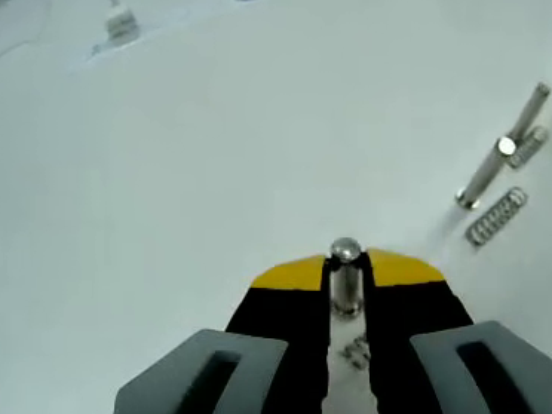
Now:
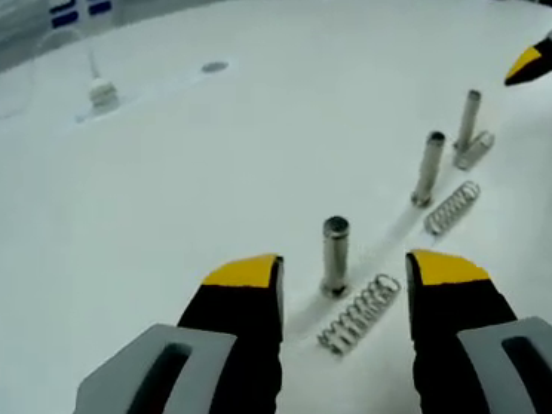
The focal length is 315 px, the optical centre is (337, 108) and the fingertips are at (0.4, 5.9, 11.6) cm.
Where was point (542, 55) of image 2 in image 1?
out of view
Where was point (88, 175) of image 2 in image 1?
[100, 125]
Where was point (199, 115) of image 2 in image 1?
[228, 54]
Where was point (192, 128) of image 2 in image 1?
[218, 71]
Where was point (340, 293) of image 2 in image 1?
[351, 313]
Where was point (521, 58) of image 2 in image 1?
out of view
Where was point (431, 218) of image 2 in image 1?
[474, 226]
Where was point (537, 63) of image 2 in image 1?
out of view
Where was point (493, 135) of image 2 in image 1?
[546, 131]
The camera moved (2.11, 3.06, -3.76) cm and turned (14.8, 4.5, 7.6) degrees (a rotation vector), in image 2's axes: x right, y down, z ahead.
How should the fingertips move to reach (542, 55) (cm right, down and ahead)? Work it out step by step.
Same point in image 1: out of view, so can't triangulate
Estimated depth ~ 25.3 cm
Right of the camera ~ 19.6 cm
Down from the camera ~ -5.0 cm
Offset = (right, down, depth) - fingertips = (19.6, -5.0, 25.3) - (0.4, 5.9, 11.6) = (19.2, -10.9, 13.7) cm
Between the fingers? no
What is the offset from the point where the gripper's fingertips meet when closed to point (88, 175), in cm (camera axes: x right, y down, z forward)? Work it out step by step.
Same point in image 1: (100, 125)
Lens distortion: too large to triangulate
Estimated depth ~ 21.7 cm
Right of the camera ~ -22.8 cm
Down from the camera ~ 6.2 cm
Offset = (right, down, depth) - fingertips = (-22.8, 6.2, 21.7) - (0.4, 5.9, 11.6) = (-23.2, 0.3, 10.1) cm
Between the fingers? no
